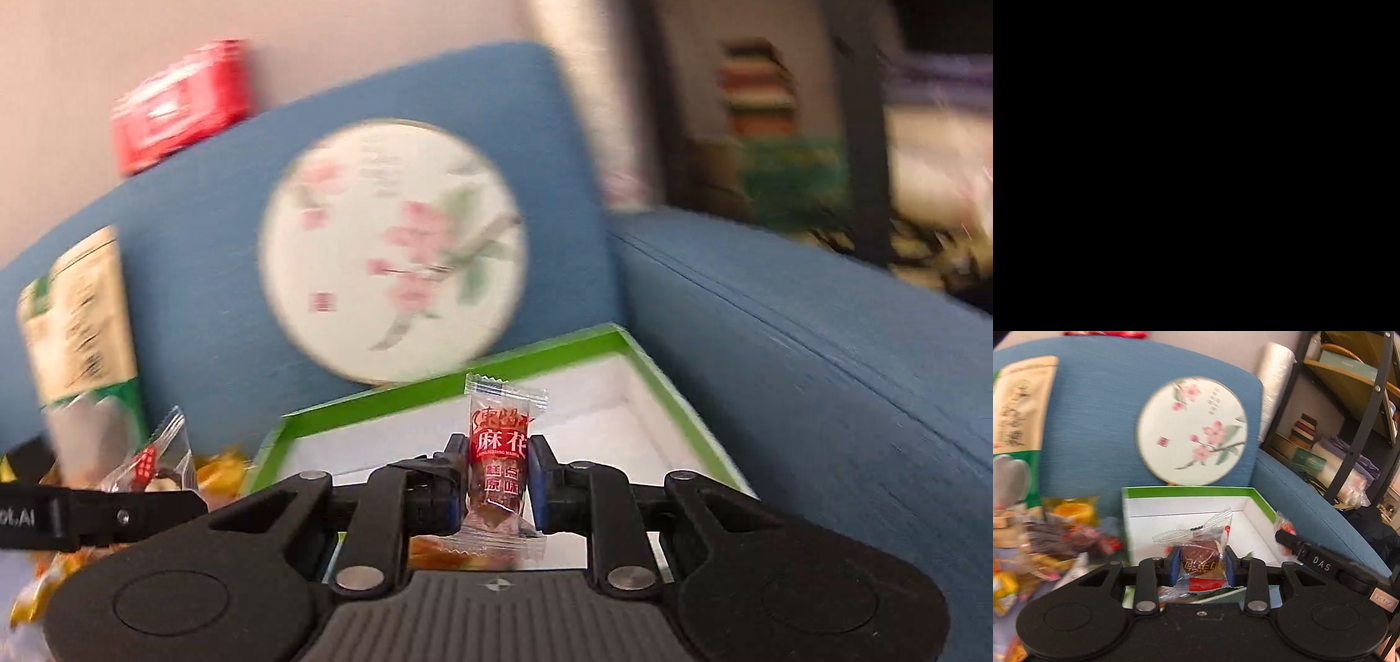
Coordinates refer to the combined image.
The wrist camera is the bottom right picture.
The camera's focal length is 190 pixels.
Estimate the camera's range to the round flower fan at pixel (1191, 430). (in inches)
12.2in

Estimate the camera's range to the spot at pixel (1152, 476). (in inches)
13.1in

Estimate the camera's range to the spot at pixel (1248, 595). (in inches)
2.6in

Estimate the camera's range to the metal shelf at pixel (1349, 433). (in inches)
27.2in

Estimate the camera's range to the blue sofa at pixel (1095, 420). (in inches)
9.7in

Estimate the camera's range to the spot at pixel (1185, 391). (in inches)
10.6in

